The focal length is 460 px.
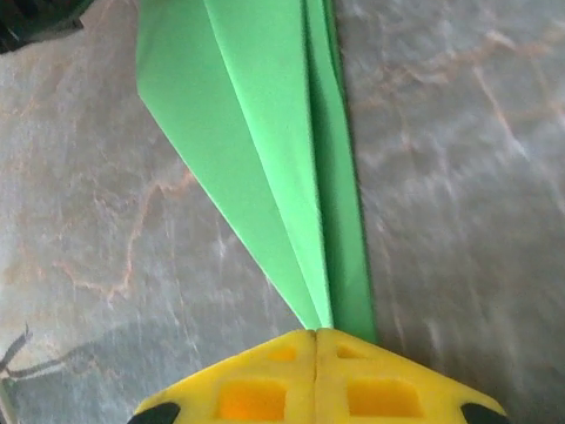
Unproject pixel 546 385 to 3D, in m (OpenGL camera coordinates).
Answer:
(0.040, -0.026, -0.067)

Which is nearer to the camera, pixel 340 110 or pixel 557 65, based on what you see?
pixel 557 65

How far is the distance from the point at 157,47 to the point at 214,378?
0.408 feet

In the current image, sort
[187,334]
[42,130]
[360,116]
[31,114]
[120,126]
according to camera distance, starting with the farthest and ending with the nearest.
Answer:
[31,114], [42,130], [120,126], [187,334], [360,116]

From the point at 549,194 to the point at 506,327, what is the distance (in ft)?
0.073

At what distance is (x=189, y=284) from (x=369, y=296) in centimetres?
7.0

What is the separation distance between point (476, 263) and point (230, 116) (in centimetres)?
7.7

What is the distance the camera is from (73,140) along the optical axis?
0.227m

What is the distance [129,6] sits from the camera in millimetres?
181

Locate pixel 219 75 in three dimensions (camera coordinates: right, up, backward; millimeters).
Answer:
(-18, 39, -129)

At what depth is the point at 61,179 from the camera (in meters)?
0.240

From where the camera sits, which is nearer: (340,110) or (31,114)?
(340,110)

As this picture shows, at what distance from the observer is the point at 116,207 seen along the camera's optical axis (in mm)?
187

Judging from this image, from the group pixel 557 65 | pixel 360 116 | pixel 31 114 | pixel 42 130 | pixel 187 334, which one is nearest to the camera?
pixel 557 65

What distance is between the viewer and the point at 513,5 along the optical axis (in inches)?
2.72

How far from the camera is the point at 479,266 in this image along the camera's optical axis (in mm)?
75

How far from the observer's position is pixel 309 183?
0.328 feet

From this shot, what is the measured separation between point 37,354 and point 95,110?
148 mm

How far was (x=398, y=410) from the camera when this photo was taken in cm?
7.4

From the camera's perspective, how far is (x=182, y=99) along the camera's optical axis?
146 millimetres

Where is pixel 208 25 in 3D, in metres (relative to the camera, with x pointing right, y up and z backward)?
(-0.022, 0.055, -0.133)

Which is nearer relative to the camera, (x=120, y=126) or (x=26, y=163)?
(x=120, y=126)

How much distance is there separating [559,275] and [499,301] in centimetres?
1.0
